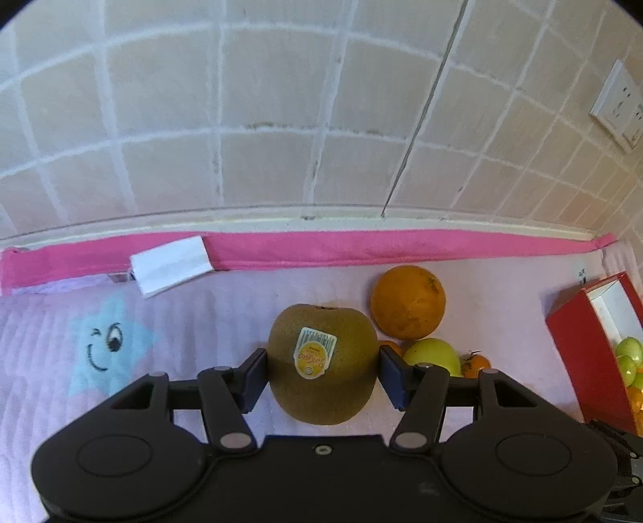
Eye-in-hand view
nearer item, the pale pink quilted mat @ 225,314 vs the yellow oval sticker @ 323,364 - The yellow oval sticker.
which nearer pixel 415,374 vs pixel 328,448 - Pixel 328,448.
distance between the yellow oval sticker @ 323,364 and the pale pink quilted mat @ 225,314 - 11.7 centimeters.
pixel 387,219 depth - 28.4 centimeters.
